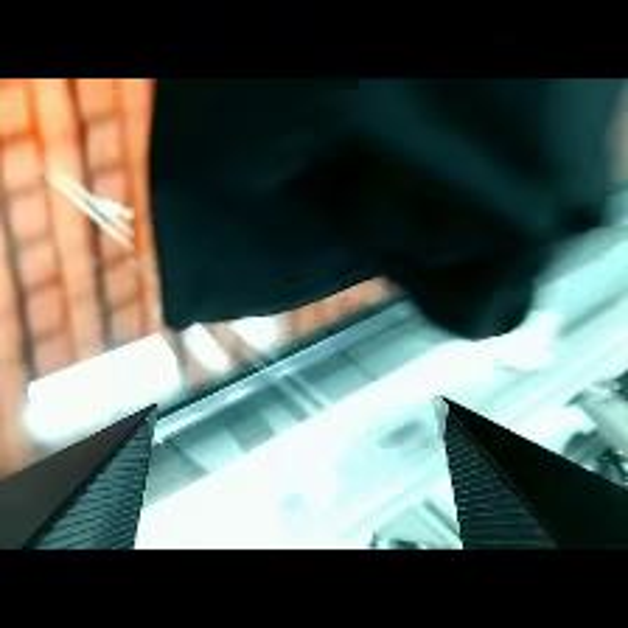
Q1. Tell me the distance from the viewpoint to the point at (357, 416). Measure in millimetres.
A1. 363 mm

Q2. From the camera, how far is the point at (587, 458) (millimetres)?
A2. 579 mm

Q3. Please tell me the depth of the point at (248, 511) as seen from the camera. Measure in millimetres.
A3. 343 mm

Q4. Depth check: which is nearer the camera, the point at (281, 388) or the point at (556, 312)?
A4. The point at (281, 388)

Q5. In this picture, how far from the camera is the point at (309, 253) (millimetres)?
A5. 302 mm

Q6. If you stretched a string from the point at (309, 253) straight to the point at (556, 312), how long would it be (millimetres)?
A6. 225 mm

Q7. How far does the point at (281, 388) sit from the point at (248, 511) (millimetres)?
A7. 70 mm

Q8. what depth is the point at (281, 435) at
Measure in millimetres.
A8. 333 mm

